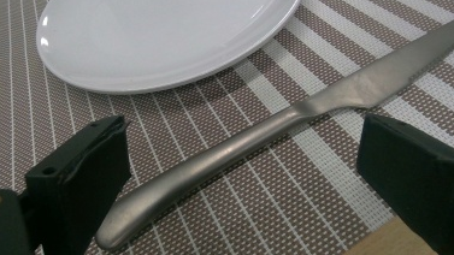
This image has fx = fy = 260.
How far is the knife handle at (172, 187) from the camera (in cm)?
12.0
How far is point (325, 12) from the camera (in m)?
0.171
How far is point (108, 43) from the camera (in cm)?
18.7
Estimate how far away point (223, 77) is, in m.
0.157
